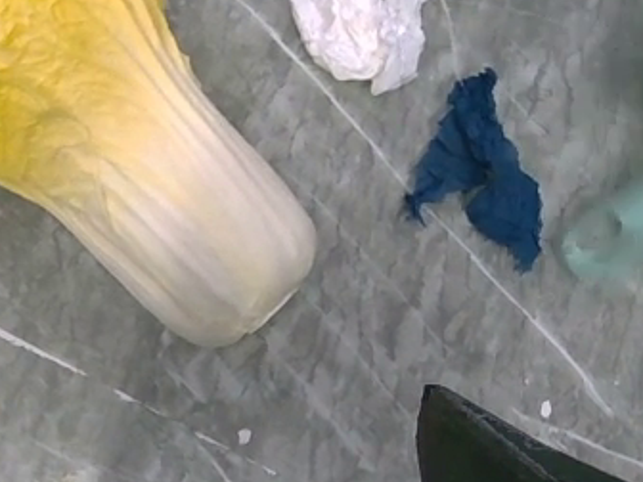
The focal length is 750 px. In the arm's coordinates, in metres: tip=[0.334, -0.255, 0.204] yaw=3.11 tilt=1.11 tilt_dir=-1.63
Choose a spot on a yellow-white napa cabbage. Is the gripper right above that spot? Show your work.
Yellow-white napa cabbage: at (22, 50)
Spot straight below the gripper: (190, 446)
Error right in the picture ≈ -0.063 m
Error up in the picture ≈ 0.131 m
Picture right, in the arm's axes = (cos(yaw), sin(yaw)) = (cos(3.11), sin(3.11)) = (-1.000, 0.032)
Picture up, in the arm's axes = (-sin(yaw), cos(yaw)) = (-0.032, -1.000)
Move = error right · picture right + error up · picture up = -0.063 · (-1.000, 0.032) + 0.131 · (-0.032, -1.000) = (0.059, -0.133) m
Target = tip + move = (0.334, -0.255) + (0.059, -0.133) = (0.393, -0.388) m
Distance to move = √(0.059² + (-0.133)²) = 0.145 m
Lined up (within 0.02 m)? 0.145 ≥ 0.02, so no
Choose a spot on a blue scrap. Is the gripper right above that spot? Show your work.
Blue scrap: at (471, 159)
Spot straight below the gripper: (190, 446)
Error right in the picture ≈ 0.131 m
Error up in the picture ≈ 0.137 m
Picture right, in the arm's axes = (cos(yaw), sin(yaw)) = (cos(3.11), sin(3.11)) = (-1.000, 0.032)
Picture up, in the arm's axes = (-sin(yaw), cos(yaw)) = (-0.032, -1.000)
Move = error right · picture right + error up · picture up = 0.131 · (-1.000, 0.032) + 0.137 · (-0.032, -1.000) = (-0.135, -0.133) m
Target = tip + move = (0.334, -0.255) + (-0.135, -0.133) = (0.199, -0.388) m
Distance to move = √((-0.135)² + (-0.133)²) = 0.190 m
Lined up (within 0.02 m)? 0.190 ≥ 0.02, so no
